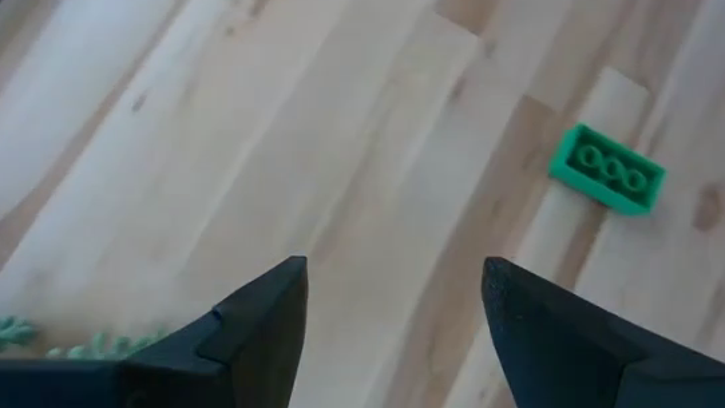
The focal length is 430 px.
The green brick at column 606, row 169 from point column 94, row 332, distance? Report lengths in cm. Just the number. 32.6
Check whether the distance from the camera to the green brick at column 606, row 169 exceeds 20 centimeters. yes
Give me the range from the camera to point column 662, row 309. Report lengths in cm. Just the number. 28.2
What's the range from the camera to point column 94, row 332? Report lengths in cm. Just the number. 24.8
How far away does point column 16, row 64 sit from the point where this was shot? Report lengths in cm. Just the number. 26.4
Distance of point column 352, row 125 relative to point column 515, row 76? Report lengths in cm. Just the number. 11.7
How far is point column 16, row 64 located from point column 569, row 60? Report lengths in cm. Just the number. 35.8
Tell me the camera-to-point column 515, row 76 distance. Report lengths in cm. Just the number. 29.3
